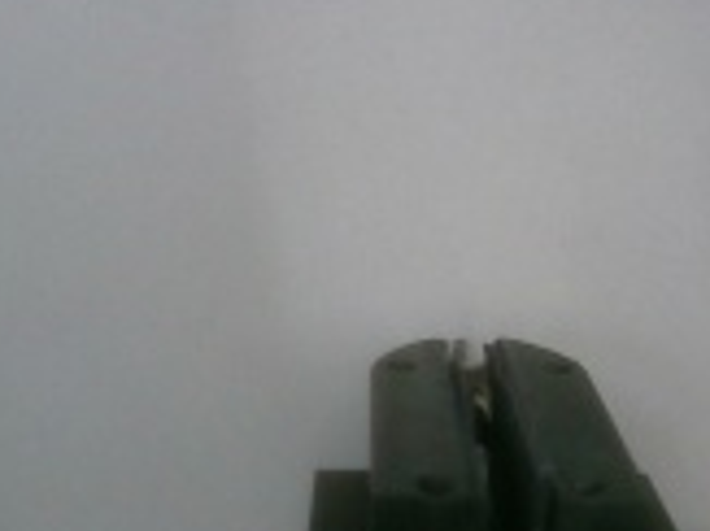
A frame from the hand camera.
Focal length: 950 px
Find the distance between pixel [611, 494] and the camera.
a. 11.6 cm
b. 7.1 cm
b. 7.1 cm

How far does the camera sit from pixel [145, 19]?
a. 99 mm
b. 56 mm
a. 99 mm

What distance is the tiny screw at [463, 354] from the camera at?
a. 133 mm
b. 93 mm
b. 93 mm

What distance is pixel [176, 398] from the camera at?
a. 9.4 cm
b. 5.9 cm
a. 9.4 cm

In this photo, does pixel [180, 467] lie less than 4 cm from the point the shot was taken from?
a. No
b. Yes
a. No

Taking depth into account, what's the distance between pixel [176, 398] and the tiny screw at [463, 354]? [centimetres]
2.9 cm

